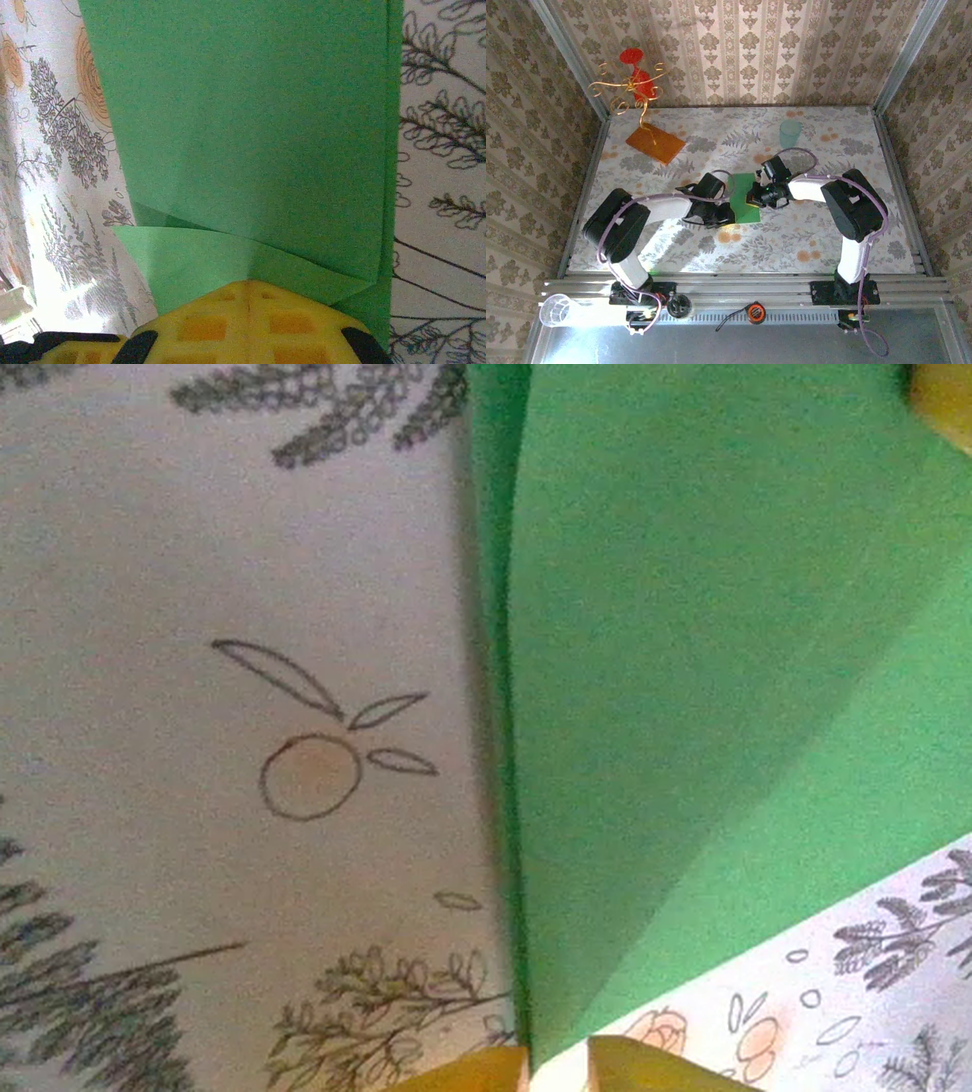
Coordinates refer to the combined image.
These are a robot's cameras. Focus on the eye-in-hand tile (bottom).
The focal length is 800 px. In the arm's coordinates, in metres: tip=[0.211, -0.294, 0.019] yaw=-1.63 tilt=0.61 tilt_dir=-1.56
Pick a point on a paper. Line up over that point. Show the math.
Paper: at (743, 664)
Spot straight below the gripper: (540, 1058)
Gap right in the picture ≈ 0.027 m
Gap up in the picture ≈ 0.046 m
Picture right, in the arm's axes = (cos(yaw), sin(yaw)) = (cos(-1.63), sin(-1.63)) = (-0.059, -0.998)
Picture up, in the arm's axes = (-sin(yaw), cos(yaw)) = (0.998, -0.059)
Move = gap right × picture right + gap up × picture up = 0.027 × (-0.059, -0.998) + 0.046 × (0.998, -0.059) = (0.044, -0.030) m
Goal = tip + move = (0.211, -0.294) + (0.044, -0.030) = (0.255, -0.324) m
Distance to move = √(0.044² + (-0.030)²) = 0.053 m
Already lined up (within 0.02 m)? 0.053 ≥ 0.02, so no
